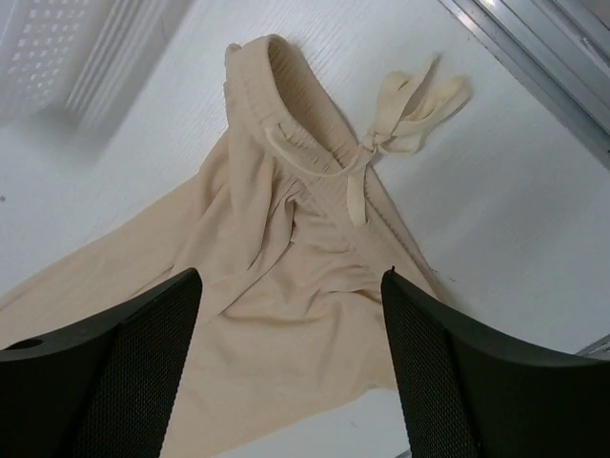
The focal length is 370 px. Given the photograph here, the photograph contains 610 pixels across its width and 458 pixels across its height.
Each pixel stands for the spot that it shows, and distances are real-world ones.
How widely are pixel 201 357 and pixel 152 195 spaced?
0.168 meters

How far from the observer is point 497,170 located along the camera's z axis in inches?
10.46

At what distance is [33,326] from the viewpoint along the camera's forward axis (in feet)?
1.334

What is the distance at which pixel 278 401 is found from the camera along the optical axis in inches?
14.87

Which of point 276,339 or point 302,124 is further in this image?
point 276,339

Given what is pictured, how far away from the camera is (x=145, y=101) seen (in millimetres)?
298

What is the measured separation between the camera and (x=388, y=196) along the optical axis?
0.284m

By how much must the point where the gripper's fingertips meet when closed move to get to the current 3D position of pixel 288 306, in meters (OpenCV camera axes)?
(-0.009, 0.048, 0.186)

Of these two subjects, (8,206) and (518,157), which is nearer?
(518,157)

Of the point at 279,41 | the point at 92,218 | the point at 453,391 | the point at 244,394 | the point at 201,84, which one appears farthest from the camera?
the point at 244,394

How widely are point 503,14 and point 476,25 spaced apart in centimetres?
1.9

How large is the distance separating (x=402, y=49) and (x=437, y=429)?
24.0 centimetres

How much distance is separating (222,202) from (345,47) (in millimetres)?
152

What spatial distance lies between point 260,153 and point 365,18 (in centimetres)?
11.7

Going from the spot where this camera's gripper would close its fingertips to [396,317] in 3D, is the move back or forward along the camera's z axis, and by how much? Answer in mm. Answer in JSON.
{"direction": "back", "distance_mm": 26}

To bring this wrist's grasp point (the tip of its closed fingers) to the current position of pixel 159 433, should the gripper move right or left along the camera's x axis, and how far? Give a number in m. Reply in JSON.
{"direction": "left", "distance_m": 0.037}

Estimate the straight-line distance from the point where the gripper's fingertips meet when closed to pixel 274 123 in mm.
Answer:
137

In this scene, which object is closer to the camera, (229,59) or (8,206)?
(229,59)

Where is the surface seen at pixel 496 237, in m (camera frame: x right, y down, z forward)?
(0.145, 0.002, 0.282)

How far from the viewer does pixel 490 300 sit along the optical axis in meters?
0.300

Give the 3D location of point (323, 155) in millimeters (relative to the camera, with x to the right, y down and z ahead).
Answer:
(13, -56, 264)

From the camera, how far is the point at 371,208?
0.283 metres

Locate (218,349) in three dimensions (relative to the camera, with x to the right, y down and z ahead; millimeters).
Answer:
(-86, 113, 368)

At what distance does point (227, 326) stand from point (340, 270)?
12.7cm

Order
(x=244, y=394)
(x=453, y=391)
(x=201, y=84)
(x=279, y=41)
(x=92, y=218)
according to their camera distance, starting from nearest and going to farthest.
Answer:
(x=453, y=391), (x=279, y=41), (x=201, y=84), (x=92, y=218), (x=244, y=394)

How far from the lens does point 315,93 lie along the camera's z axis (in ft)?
0.880

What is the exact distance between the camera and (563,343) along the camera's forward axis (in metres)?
0.301
